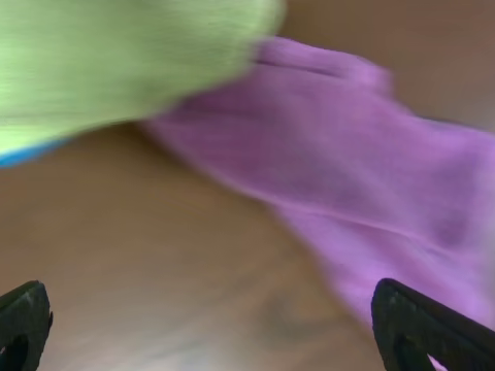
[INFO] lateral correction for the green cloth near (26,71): Left.
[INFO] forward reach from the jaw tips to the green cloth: 149 mm.
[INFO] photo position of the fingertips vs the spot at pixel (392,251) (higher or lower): Lower.
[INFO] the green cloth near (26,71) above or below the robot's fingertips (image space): Above.
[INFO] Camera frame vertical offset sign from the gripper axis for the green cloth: Up.
